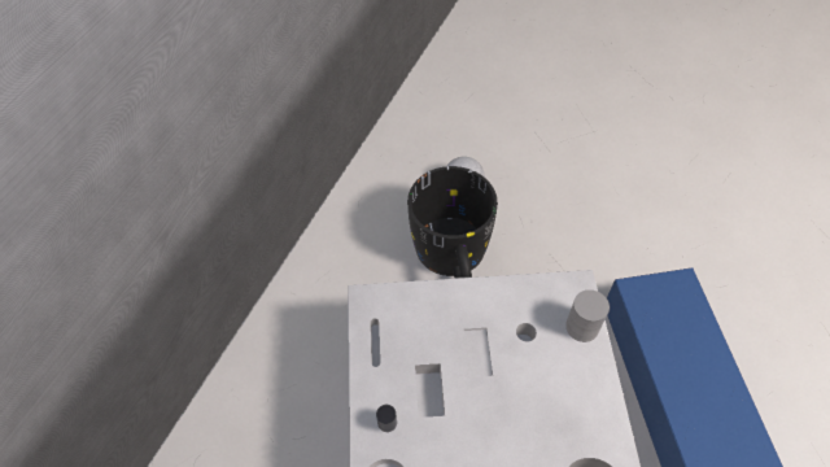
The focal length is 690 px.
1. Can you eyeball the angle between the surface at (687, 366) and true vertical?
90 deg
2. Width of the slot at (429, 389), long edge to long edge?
2 centimetres
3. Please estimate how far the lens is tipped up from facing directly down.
34 deg
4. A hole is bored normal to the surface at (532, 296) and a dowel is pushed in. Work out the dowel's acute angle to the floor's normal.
0 deg
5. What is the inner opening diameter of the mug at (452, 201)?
7 centimetres
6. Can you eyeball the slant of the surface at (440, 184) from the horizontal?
88 deg
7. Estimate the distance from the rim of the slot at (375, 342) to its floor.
1 centimetre
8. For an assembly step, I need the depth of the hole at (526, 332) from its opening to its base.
2 centimetres
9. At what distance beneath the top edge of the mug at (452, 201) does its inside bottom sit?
7 centimetres
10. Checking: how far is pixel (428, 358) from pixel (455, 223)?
19 centimetres
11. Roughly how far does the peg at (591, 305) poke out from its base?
3 centimetres
